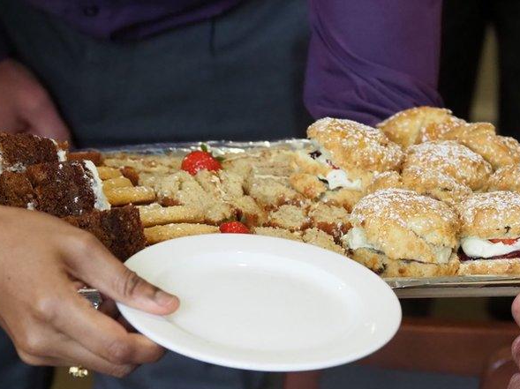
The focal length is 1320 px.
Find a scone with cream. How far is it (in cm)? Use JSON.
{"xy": [403, 235], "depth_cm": 88.3}
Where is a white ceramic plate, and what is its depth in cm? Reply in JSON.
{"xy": [263, 302], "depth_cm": 79.5}
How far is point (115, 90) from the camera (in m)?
1.130
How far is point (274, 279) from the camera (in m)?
0.816
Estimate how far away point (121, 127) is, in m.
1.153
